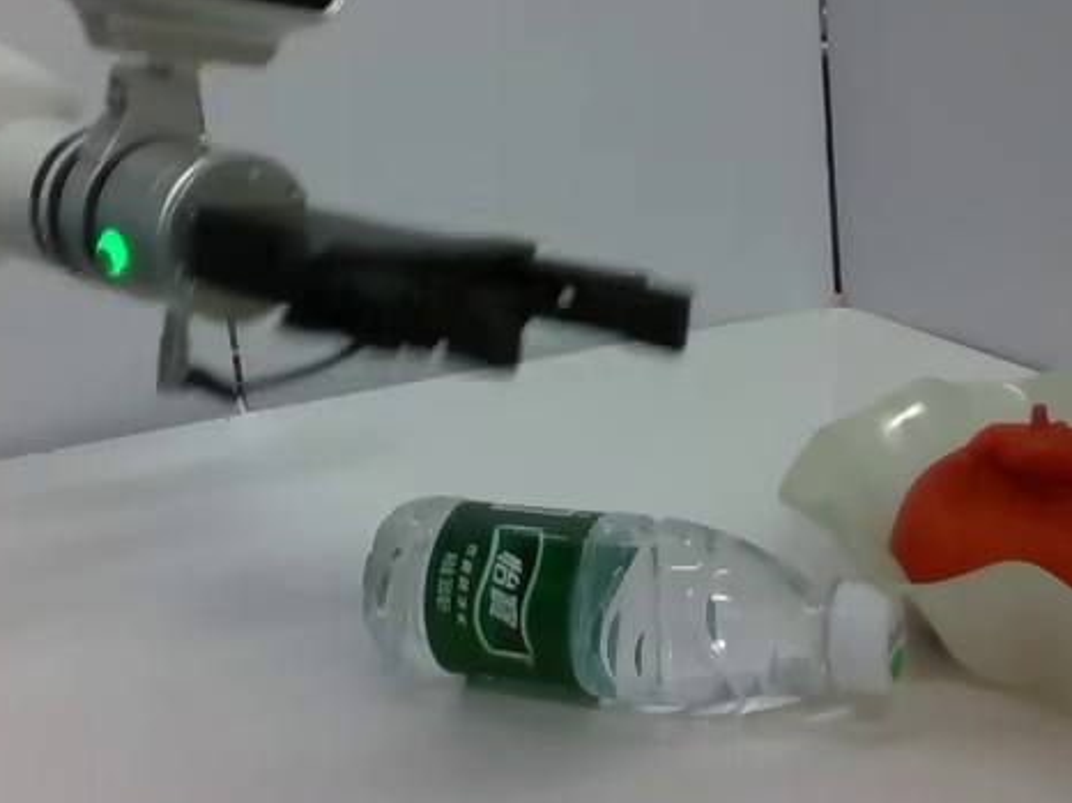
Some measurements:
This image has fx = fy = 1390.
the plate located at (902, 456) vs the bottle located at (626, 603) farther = plate
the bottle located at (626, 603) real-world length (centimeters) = 18.4
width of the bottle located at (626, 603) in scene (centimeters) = 6.3
